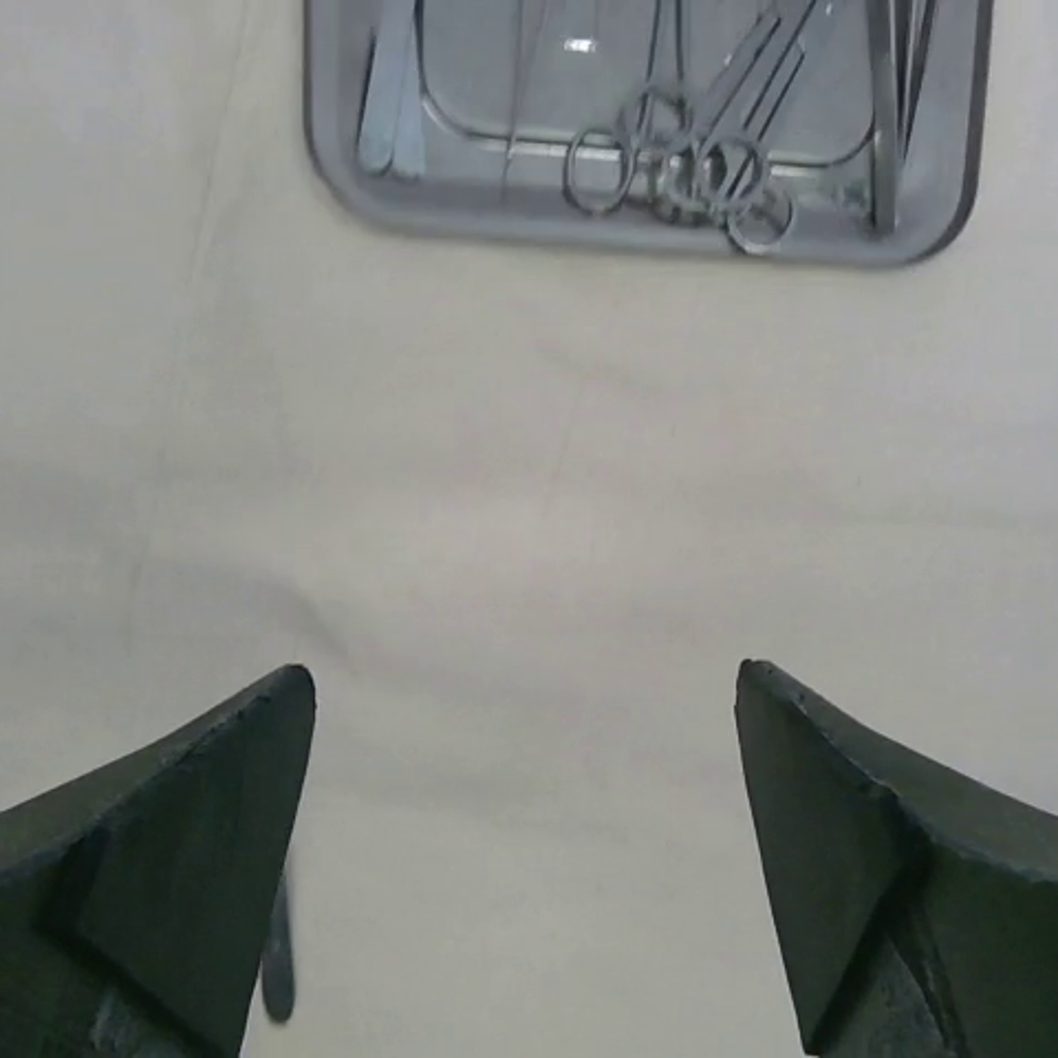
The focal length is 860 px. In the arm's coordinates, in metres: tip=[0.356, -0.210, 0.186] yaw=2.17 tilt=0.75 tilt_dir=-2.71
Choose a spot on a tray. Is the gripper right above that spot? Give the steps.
Tray: pixel (583, 54)
Where the gripper would land: (474, 553)
Offset right in the image: about 0.039 m
Offset up in the image: about 0.179 m
Image right, in the arm's axes = (cos(yaw), sin(yaw)) = (cos(2.17), sin(2.17)) = (-0.564, 0.826)
Image up, in the arm's axes = (-sin(yaw), cos(yaw)) = (-0.826, -0.564)
Move = offset right * image right + offset up * image up = 0.039 * (-0.564, 0.826) + 0.179 * (-0.826, -0.564) = (-0.170, -0.069) m
Target = tip + move = (0.356, -0.210) + (-0.170, -0.069) = (0.186, -0.279) m
Length of the move = sqrt((-0.170)^2 + (-0.069)^2) = 0.183 m
Lined up (within 0.02 m)? 0.183 >= 0.02, so no
